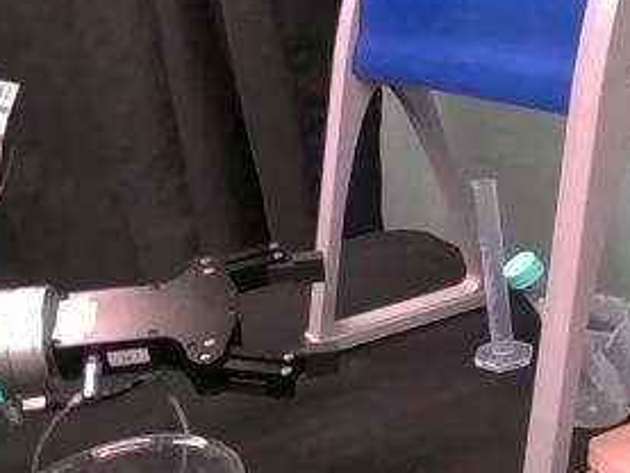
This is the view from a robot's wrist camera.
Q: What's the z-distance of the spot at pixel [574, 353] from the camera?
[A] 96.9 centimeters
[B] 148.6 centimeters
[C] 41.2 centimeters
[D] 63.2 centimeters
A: [C] 41.2 centimeters
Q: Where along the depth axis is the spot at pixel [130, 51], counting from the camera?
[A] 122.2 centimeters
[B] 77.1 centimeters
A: [A] 122.2 centimeters
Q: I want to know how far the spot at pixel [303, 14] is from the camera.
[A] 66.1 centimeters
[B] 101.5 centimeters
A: [B] 101.5 centimeters
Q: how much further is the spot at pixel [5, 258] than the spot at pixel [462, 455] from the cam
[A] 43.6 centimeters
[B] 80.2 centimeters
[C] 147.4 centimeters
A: [B] 80.2 centimeters
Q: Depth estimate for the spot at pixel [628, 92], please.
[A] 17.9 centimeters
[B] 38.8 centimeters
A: [B] 38.8 centimeters
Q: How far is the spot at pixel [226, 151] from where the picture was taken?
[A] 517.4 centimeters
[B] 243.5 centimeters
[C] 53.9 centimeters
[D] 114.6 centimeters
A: [D] 114.6 centimeters
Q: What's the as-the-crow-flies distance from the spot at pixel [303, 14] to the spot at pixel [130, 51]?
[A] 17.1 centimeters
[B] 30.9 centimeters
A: [B] 30.9 centimeters
